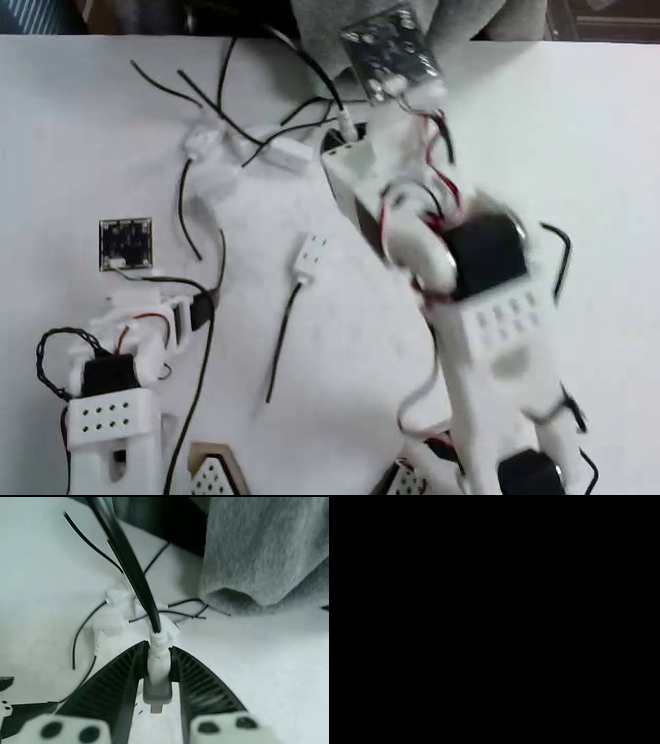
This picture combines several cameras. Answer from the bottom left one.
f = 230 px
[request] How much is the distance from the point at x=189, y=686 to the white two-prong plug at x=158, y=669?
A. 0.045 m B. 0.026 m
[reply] B
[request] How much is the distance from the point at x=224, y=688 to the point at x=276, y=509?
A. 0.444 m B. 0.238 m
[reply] B
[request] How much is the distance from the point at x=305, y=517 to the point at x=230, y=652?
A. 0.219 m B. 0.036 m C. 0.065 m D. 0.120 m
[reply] A
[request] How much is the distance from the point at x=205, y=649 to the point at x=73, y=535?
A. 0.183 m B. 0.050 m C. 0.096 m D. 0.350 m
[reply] D
